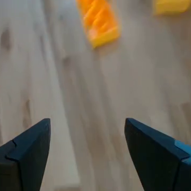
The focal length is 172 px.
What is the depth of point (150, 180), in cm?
7.7
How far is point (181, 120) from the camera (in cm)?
16.4
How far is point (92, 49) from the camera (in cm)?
20.2
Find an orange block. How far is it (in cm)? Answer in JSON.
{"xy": [97, 23], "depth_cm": 18.3}
